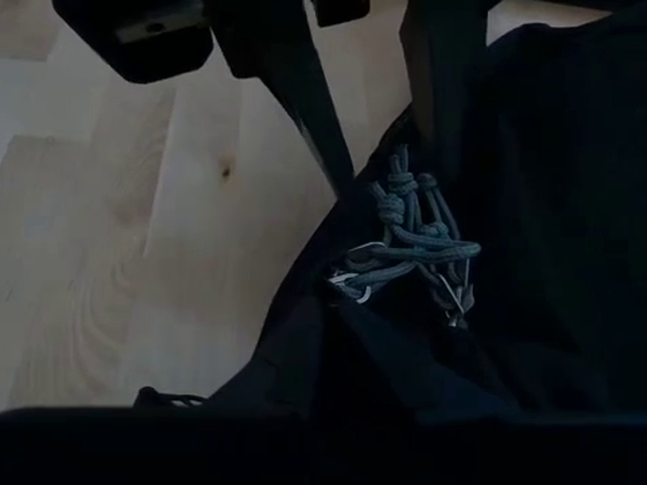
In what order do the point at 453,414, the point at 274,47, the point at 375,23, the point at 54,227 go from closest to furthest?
the point at 453,414 < the point at 274,47 < the point at 54,227 < the point at 375,23

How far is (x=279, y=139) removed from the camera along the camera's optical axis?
27.6cm

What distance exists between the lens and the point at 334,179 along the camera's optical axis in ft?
0.479

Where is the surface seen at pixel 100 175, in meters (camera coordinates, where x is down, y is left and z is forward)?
(-0.038, 0.125, 0.235)

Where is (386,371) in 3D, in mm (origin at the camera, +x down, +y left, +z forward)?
(20, -10, 69)

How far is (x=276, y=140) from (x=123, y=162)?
9.3 cm

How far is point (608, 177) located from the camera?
257mm

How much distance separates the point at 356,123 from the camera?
298 millimetres

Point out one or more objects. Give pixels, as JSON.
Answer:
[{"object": "knotted grey zipper cords", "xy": [411, 243]}]

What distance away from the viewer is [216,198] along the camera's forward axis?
0.244 meters

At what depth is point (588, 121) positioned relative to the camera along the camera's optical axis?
0.270 meters

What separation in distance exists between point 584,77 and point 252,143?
208 mm

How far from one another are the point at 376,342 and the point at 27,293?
0.623 ft

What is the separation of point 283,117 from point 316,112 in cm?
15.3

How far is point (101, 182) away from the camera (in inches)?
9.18

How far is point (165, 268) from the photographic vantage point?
217 mm

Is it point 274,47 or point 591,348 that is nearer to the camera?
point 274,47

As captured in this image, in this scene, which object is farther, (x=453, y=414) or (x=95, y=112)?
(x=95, y=112)
